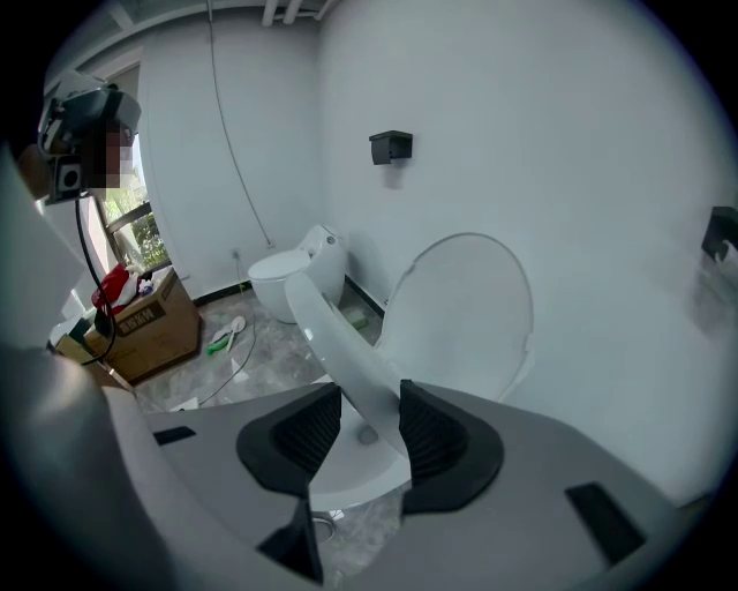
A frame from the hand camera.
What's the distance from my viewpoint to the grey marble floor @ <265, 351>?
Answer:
approx. 99.0 cm
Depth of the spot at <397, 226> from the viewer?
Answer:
approx. 82.4 cm
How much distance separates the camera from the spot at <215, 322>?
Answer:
approx. 114.6 cm
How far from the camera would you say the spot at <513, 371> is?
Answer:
approx. 23.2 cm
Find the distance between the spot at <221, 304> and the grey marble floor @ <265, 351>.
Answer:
approx. 84.0 cm
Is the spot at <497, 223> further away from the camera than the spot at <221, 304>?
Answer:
no
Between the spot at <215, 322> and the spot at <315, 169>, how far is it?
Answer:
approx. 155.7 cm
